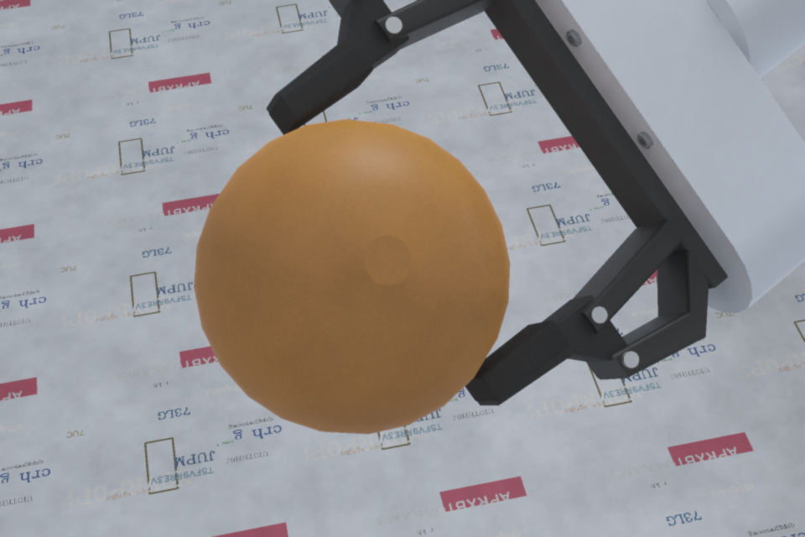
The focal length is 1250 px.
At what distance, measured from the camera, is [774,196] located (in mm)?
346

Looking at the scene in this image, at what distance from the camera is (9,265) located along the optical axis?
5.073 feet

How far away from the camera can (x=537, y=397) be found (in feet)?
4.56

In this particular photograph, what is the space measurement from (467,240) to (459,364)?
3.1 cm

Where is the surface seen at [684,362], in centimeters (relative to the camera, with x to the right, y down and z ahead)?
(31.9, 10.6, 141.9)

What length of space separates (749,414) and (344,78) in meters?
1.13

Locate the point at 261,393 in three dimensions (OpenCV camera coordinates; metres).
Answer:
(-0.035, 0.031, 0.311)

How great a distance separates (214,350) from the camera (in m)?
0.32

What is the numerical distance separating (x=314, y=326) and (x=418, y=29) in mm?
93

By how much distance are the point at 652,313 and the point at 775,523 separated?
294mm

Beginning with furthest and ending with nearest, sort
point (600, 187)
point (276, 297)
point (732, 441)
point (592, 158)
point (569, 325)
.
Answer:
point (600, 187)
point (732, 441)
point (592, 158)
point (569, 325)
point (276, 297)

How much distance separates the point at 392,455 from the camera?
1.34 m

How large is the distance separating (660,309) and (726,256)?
0.03 m

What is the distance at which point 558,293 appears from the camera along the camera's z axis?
149.3 cm

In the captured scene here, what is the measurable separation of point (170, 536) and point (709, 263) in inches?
40.37

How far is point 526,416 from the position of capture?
1.37 meters

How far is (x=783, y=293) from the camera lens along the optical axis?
4.867 ft

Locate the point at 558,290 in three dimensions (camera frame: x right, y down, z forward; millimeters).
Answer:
(186, 26, 1495)

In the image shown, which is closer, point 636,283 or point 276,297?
point 276,297

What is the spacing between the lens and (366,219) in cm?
29.5

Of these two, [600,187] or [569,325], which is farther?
[600,187]

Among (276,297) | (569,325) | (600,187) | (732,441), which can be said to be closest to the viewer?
(276,297)

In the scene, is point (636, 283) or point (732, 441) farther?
point (732, 441)
